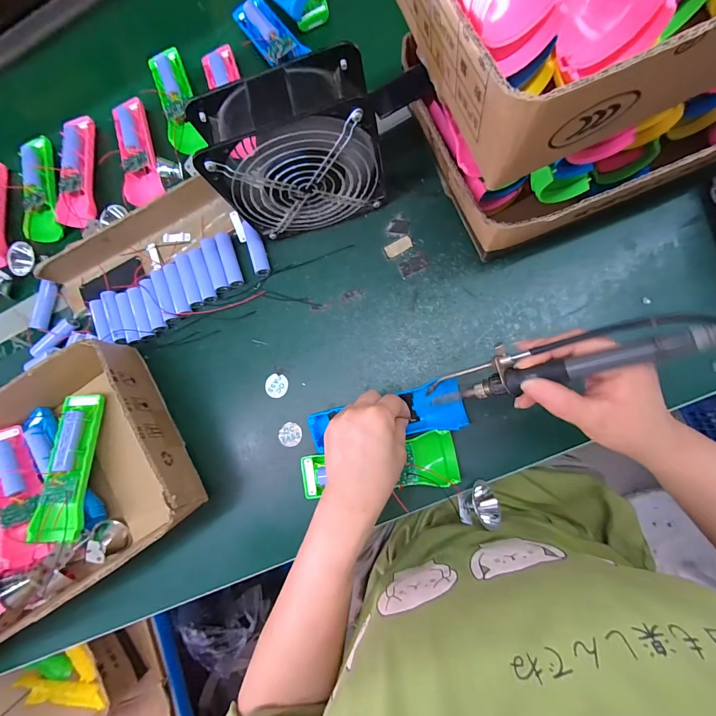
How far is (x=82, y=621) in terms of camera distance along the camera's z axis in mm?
432

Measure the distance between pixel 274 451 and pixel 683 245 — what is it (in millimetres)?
462

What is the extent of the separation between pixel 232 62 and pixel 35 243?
35.7 centimetres

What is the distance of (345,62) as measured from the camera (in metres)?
0.268

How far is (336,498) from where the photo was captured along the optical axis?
0.271 metres

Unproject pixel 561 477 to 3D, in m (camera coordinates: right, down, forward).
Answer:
(0.235, 0.139, 0.403)

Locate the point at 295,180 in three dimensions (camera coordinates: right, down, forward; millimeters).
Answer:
(-56, -160, 314)

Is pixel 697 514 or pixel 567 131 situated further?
pixel 697 514

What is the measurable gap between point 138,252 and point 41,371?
170 mm

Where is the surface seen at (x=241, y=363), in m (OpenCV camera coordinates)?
(-0.137, 0.007, 0.408)

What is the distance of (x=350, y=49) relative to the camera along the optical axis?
10.42 inches

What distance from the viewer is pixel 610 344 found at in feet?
0.719

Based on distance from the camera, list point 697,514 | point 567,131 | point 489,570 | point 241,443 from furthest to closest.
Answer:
point 241,443, point 697,514, point 489,570, point 567,131

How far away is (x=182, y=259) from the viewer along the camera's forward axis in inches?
16.63

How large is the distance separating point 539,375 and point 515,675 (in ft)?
0.547

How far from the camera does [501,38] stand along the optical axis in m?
0.196

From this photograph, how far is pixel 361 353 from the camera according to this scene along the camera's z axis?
0.381m

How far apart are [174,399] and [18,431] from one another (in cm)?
20.0

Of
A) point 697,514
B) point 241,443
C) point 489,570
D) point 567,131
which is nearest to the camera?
point 567,131

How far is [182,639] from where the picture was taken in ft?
2.634

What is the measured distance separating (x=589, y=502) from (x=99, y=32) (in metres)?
1.020

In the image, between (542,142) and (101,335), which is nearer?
(542,142)

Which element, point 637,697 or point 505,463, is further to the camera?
point 505,463
